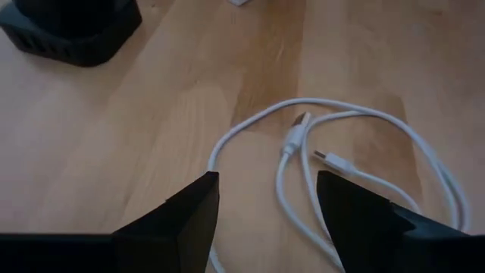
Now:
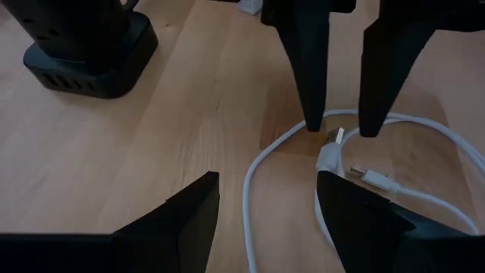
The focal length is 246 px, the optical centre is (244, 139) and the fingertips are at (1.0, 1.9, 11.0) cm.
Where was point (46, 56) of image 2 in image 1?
[21, 15]
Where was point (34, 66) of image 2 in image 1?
[8, 25]
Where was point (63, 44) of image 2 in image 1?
[40, 3]
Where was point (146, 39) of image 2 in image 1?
[130, 14]
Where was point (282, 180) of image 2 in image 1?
[248, 156]
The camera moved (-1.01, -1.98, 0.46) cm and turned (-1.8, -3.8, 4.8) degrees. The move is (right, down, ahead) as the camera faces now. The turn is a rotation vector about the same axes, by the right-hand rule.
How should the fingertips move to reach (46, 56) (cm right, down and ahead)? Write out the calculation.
In image 1: (21, 15)
Lens distortion: small
Corrected for the turn = (21, 15) rotated by (1.8, 3.8, -4.8) degrees = (37, 30)
Shift in y = 30 − 56 = -26 px
Pixels from centre = 30 − 139 = -109 px
Depth = (focal length × move down − pixels from centre × move ahead) / shift = (246 × (-1.98) − (-109) × 0.46) / (-26) = (-487.08 − (-50.14)) / (-26) = -436.94 / (-26) = 16.8 cm
Right of the camera ≈ -13.7 cm
Down from the camera ≈ -5.7 cm
From the fingertips = (right, down, depth) − fingertips = (-13.7, -5.7, 16.8) − (1.0, 1.9, 11.0) = (-14.7, -7.6, 5.8) cm
Between the fingers? no
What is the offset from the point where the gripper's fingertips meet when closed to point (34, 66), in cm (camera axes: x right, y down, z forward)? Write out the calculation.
In image 1: (8, 25)
Lens distortion: small
Corrected for the turn = (8, 25) rotated by (1.8, 3.8, -4.8) degrees = (26, 41)
Shift in y = 41 − 66 = -25 px
Pixels from centre = 41 − 139 = -98 px
Depth = (focal length × move down − pixels from centre × move ahead) / shift = (246 × (-1.98) − (-98) × 0.46) / (-25) = (-487.08 − (-45.08)) / (-25) = -442 / (-25) = 17.7 cm
Right of the camera ≈ -15.3 cm
Down from the camera ≈ -5.3 cm
From the fingertips = (right, down, depth) − fingertips = (-15.3, -5.3, 17.7) − (1.0, 1.9, 11.0) = (-16.3, -7.2, 6.7) cm
Between the fingers? no
